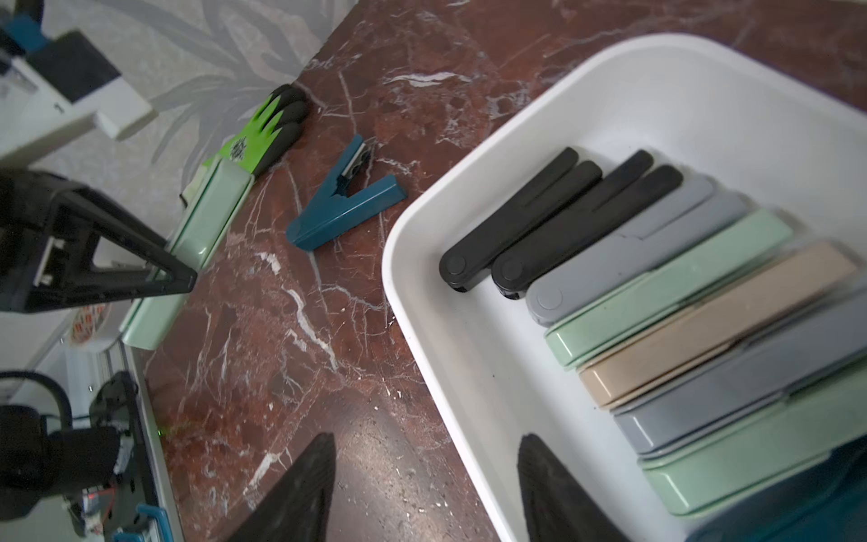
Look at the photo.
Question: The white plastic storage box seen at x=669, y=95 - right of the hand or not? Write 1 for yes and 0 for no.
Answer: 1

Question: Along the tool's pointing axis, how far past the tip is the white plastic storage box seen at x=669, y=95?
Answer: 6.8 in

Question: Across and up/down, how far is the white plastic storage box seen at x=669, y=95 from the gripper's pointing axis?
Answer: 6.5 in right, then 3.8 in up

